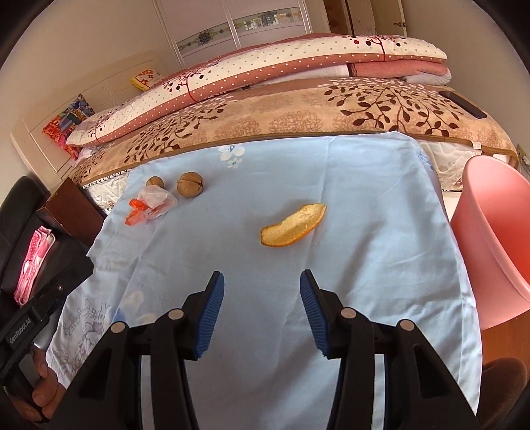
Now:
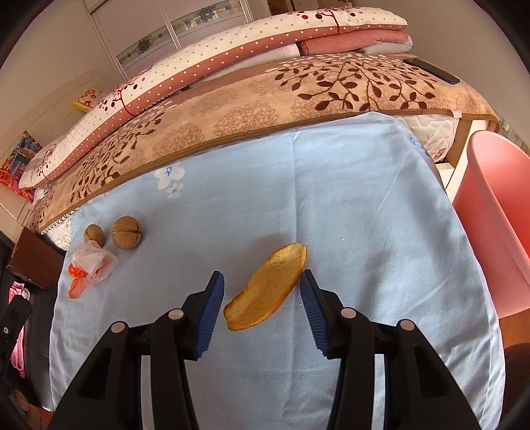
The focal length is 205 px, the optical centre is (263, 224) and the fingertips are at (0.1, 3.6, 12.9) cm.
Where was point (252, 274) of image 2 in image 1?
[286, 217]
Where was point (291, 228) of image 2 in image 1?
[317, 197]
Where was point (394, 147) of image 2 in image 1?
[404, 157]
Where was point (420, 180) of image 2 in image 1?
[417, 182]
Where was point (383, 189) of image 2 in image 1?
[388, 185]
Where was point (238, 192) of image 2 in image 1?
[283, 170]
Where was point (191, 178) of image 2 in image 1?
[249, 156]
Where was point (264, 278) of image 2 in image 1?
[293, 220]
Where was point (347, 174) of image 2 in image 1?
[364, 171]
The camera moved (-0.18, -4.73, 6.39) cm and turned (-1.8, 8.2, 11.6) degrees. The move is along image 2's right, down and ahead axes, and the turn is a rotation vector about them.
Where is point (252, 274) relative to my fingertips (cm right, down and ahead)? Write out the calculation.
Same point in image 1: (286, 217)
Lens distortion: small
With the camera's turn undone = (286, 217) rotated by (1.8, -8.2, -11.6) degrees = (254, 209)
Disparity in y = 209 − 274 = -65 px
Pixels from centre = 209 − 224 = -15 px
Depth = (focal length × move down − pixels from centre × move ahead) ÷ disparity = (205 × (-4.73) − (-15) × 6.39) ÷ (-65) = (-969.65 − (-95.85)) ÷ (-65) = -873.8 ÷ (-65) = 13.4 cm
Right of the camera = (x − centre x) × depth ÷ focal length = (252 − 263) × 13.4 ÷ 205 = -0.7 cm
Down from the camera = (y − centre y) × depth ÷ focal length = (274 − 224) × 13.4 ÷ 205 = 3.3 cm
Offset = (right, down, depth) − fingertips = (-0.7, 3.3, 13.4) − (0.1, 3.6, 12.9) = (-0.8, -0.3, 0.5) cm
Would closing now pinch that exact spot? maybe
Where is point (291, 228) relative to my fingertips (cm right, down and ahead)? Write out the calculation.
Same point in image 1: (317, 197)
Lens distortion: small
With the camera's turn undone = (317, 197) rotated by (1.8, -8.2, -11.6) degrees = (280, 184)
Disparity in y = 184 − 228 = -44 px
Pixels from centre = 184 − 224 = -40 px
Depth = (focal length × move down − pixels from centre × move ahead) ÷ disparity = (205 × (-4.73) − (-40) × 6.39) ÷ (-44) = (-969.65 − (-255.6)) ÷ (-44) = -714.05 ÷ (-44) = 16.2 cm
Right of the camera = (x − centre x) × depth ÷ focal length = (291 − 263) × 16.2 ÷ 205 = 2.2 cm
Down from the camera = (y − centre y) × depth ÷ focal length = (228 − 224) × 16.2 ÷ 205 = 0.3 cm
Offset = (right, down, depth) − fingertips = (2.2, 0.3, 16.2) − (0.1, 3.6, 12.9) = (2.1, -3.3, 3.3) cm
Would closing now pinch that exact spot? no
